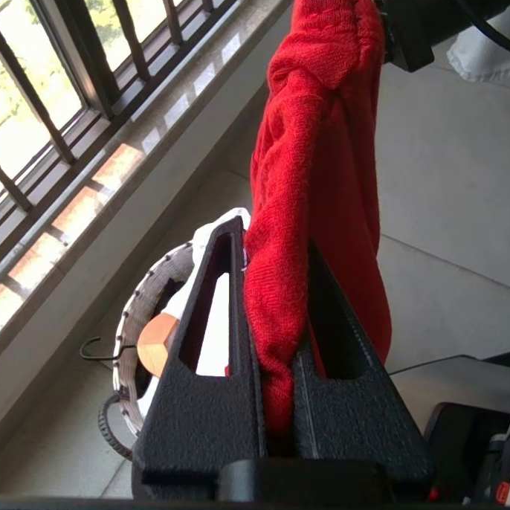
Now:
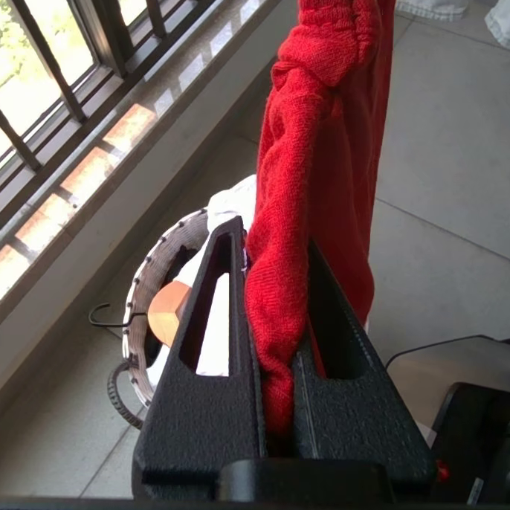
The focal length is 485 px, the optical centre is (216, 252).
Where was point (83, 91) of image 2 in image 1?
[72, 134]
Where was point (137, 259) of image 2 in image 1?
[127, 295]
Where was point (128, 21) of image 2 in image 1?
[113, 67]
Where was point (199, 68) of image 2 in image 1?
[183, 107]
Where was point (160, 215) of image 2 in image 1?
[149, 251]
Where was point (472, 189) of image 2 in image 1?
[452, 213]
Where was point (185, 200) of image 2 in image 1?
[173, 235]
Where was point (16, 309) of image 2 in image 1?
[10, 346]
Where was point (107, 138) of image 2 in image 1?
[96, 178]
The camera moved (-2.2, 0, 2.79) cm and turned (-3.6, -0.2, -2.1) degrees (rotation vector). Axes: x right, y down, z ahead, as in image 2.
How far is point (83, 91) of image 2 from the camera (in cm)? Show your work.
Same point in image 1: (72, 134)
Lens distortion: small
With the camera's turn undone = (72, 134) rotated by (3.6, 0.2, 2.1) degrees = (76, 96)
Parallax in x = 76 - 83 = -7 px, too small to triangulate
Depth by eye ~ 96.1 cm
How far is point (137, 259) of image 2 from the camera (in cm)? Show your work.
Same point in image 1: (127, 295)
Lens distortion: small
With the camera's turn undone = (127, 295) rotated by (3.6, 0.2, 2.1) degrees = (128, 261)
Parallax in x = 128 - 137 = -9 px, too small to triangulate
Depth by eye ~ 115.4 cm
